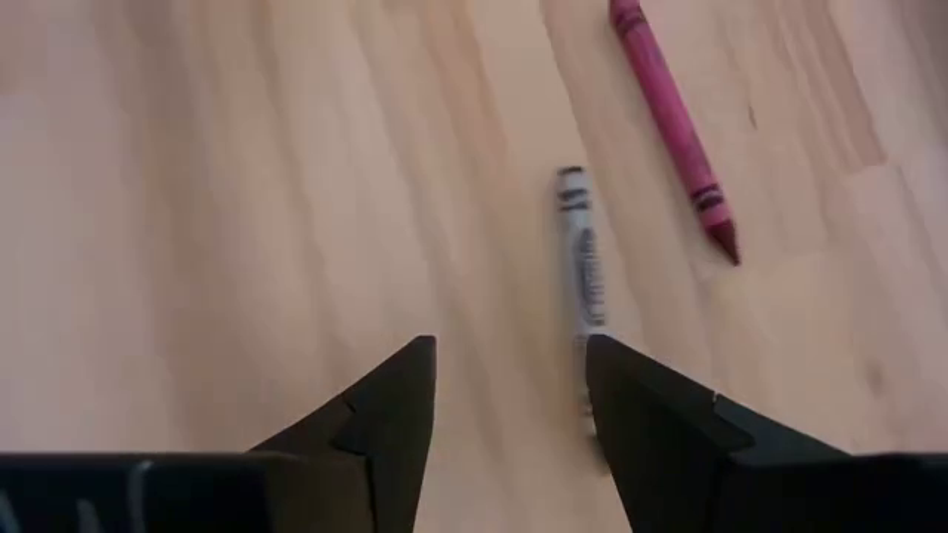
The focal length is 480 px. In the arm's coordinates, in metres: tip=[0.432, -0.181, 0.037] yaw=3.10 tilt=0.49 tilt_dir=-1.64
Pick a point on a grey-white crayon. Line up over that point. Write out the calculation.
Grey-white crayon: at (581, 258)
Going straight down, the gripper lands at: (502, 346)
Offset right in the picture ≈ 0.025 m
Offset up in the picture ≈ 0.028 m
Picture right, in the arm's axes = (cos(yaw), sin(yaw)) = (cos(3.10), sin(3.10)) = (-0.999, 0.042)
Picture up, in the arm's axes = (-sin(yaw), cos(yaw)) = (-0.042, -0.999)
Move = offset right * picture right + offset up * picture up = 0.025 * (-0.999, 0.042) + 0.028 * (-0.042, -0.999) = (-0.026, -0.027) m
New position = tip + move = (0.432, -0.181) + (-0.026, -0.027) = (0.406, -0.208) m
Distance to move = sqrt((-0.026)^2 + (-0.027)^2) = 0.037 m
Lined up to begin with (within 0.02 m)? 0.037 >= 0.02, so no
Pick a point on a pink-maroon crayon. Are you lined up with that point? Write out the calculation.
Pink-maroon crayon: at (630, 21)
Going straight down, the gripper lands at: (502, 346)
Offset right in the picture ≈ 0.041 m
Offset up in the picture ≈ 0.104 m
Picture right, in the arm's axes = (cos(yaw), sin(yaw)) = (cos(3.10), sin(3.10)) = (-0.999, 0.042)
Picture up, in the arm's axes = (-sin(yaw), cos(yaw)) = (-0.042, -0.999)
Move = offset right * picture right + offset up * picture up = 0.041 * (-0.999, 0.042) + 0.104 * (-0.042, -0.999) = (-0.045, -0.102) m
New position = tip + move = (0.432, -0.181) + (-0.045, -0.102) = (0.387, -0.283) m
Distance to move = sqrt((-0.045)^2 + (-0.102)^2) = 0.111 m
Lined up (within 0.02 m)? 0.111 >= 0.02, so no
